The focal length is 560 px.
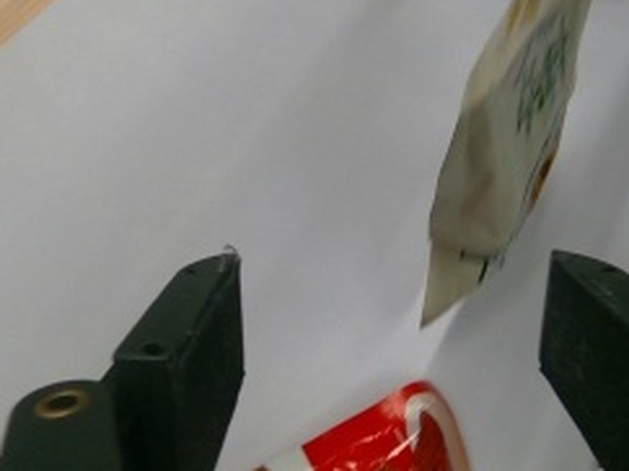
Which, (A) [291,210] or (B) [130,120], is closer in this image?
(A) [291,210]

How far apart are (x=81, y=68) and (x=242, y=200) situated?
153mm

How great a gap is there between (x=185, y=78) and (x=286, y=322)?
6.88 inches

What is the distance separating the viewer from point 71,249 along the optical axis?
295 mm

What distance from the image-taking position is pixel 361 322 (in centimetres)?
25.7

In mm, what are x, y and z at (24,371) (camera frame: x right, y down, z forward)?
(-134, 63, 262)

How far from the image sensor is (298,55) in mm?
350

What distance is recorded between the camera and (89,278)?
0.933ft

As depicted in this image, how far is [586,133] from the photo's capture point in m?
0.30

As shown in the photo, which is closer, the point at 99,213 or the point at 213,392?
the point at 213,392

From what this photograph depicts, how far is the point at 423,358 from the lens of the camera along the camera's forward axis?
0.24 metres

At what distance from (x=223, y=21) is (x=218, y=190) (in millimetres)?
134

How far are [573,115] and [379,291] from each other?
150mm

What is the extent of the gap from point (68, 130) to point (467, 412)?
0.887 ft

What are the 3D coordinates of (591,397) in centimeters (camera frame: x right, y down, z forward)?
(4.3, 2.5, 8.4)

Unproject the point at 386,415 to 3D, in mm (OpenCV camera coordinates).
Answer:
(29, 71, 217)

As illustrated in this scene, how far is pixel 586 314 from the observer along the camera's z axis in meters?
0.09

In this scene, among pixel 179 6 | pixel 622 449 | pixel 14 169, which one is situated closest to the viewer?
pixel 622 449

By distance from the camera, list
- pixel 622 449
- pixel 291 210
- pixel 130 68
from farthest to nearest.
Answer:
1. pixel 130 68
2. pixel 291 210
3. pixel 622 449

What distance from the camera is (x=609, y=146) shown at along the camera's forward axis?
0.955 feet

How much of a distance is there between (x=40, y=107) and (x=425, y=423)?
0.29 metres

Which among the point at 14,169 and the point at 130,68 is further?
the point at 130,68

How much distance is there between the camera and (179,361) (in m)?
0.07
